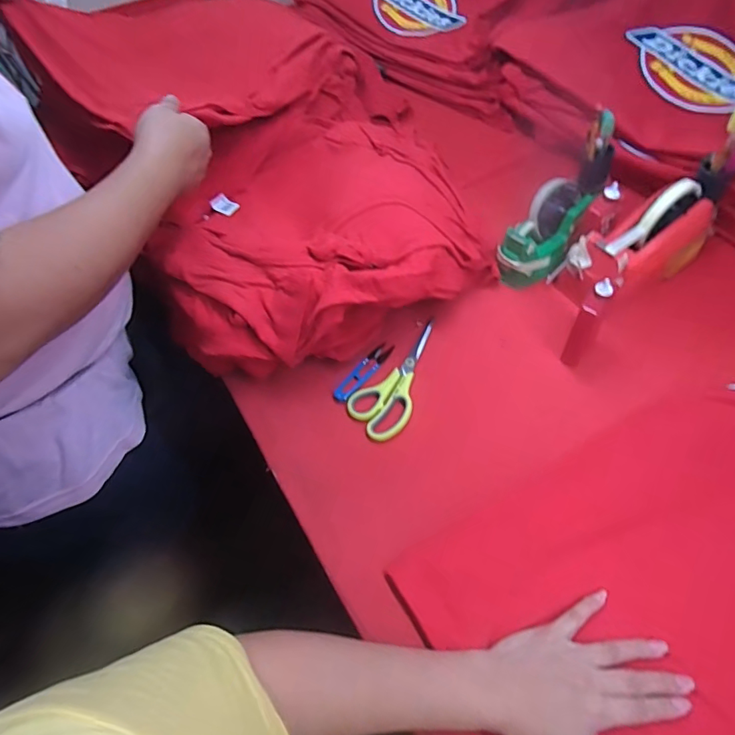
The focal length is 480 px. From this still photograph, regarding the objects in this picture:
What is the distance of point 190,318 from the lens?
59.4 centimetres

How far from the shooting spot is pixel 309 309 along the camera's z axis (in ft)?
1.747

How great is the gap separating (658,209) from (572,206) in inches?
4.09

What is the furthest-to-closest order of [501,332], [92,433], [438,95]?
[438,95]
[501,332]
[92,433]

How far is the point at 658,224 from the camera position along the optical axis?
0.573 m

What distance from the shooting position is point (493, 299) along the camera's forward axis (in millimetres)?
642

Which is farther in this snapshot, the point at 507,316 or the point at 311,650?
the point at 507,316

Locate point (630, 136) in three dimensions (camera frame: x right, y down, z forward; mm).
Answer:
(376, -330, 684)

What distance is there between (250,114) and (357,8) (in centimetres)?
50.7

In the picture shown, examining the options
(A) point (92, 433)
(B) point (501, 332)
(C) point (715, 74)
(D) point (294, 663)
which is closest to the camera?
(D) point (294, 663)

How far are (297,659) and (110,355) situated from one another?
1.314 feet

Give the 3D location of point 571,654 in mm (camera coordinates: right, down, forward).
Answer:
(171, 241, 401)

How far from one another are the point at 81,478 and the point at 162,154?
370 millimetres

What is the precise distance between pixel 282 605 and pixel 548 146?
1.192 m

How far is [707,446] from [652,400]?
68mm

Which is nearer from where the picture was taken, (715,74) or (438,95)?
(715,74)

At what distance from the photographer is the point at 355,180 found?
67.6cm

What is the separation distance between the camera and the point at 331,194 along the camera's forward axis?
0.682 m

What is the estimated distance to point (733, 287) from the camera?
0.622m

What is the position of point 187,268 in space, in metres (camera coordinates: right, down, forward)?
(-0.224, -0.123, 0.594)

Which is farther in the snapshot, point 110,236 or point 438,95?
point 438,95

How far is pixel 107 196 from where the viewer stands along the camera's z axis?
431 millimetres

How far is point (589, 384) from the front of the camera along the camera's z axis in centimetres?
56.5
